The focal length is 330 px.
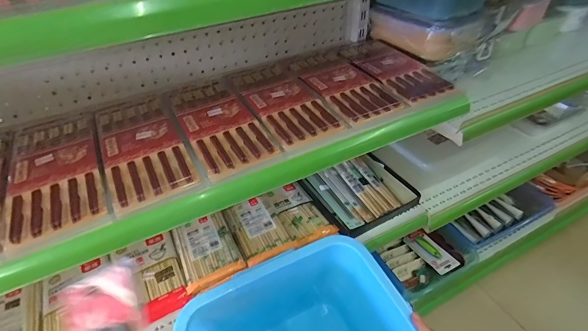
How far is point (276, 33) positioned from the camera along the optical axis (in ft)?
2.40

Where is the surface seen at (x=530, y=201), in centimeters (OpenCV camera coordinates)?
(82.8, 12.6, 116.2)

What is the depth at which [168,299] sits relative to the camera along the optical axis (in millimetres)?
615

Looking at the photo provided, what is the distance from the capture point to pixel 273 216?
76.6cm

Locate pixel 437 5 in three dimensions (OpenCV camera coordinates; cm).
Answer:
(27.4, -30.4, 63.1)

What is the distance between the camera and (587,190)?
1.28 metres

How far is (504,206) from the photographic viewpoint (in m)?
1.19

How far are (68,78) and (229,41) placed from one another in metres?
0.31

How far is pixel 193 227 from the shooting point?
73.5 centimetres

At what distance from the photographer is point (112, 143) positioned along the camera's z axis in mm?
500

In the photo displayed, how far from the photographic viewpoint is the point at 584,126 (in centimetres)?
112.3

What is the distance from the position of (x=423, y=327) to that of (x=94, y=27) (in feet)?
2.48

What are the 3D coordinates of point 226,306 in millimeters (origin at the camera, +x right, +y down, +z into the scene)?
(-131, 275, 645)

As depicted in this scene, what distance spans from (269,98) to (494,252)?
1085 mm

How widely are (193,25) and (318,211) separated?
0.48 metres

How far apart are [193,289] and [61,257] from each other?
0.29 metres

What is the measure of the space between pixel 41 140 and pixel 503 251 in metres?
1.45

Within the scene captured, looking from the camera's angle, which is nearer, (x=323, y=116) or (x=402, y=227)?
(x=323, y=116)

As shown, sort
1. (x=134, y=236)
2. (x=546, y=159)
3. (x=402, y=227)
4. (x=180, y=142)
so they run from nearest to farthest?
(x=134, y=236), (x=180, y=142), (x=402, y=227), (x=546, y=159)

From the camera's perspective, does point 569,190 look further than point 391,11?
Yes

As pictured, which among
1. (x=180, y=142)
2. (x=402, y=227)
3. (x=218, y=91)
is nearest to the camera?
(x=180, y=142)

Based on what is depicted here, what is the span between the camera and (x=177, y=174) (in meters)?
0.46

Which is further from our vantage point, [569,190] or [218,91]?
[569,190]
